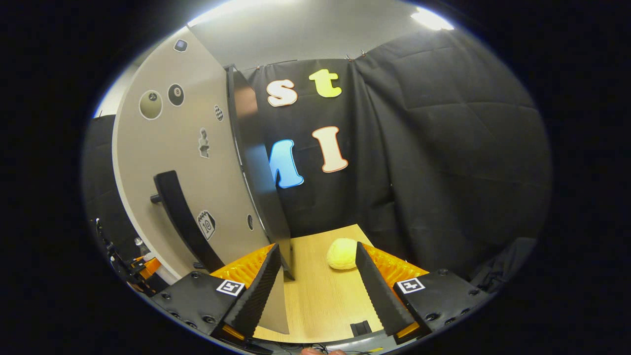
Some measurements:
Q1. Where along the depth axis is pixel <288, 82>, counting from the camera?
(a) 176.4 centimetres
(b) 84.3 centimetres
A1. (b) 84.3 centimetres

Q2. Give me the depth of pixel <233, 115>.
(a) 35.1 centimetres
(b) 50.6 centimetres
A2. (a) 35.1 centimetres

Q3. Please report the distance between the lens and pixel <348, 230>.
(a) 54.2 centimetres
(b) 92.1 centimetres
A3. (b) 92.1 centimetres

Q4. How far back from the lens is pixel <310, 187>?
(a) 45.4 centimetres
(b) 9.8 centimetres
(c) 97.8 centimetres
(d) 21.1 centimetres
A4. (c) 97.8 centimetres

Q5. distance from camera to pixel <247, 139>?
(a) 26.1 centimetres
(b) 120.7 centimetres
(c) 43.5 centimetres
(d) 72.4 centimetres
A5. (c) 43.5 centimetres

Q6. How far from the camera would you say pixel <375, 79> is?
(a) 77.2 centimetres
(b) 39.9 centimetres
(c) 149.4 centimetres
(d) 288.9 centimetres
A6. (a) 77.2 centimetres

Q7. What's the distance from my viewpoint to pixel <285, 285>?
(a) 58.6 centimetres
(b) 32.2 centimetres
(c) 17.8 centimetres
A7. (a) 58.6 centimetres

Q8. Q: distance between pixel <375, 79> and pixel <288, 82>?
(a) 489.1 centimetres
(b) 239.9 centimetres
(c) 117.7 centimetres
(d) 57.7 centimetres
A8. (d) 57.7 centimetres

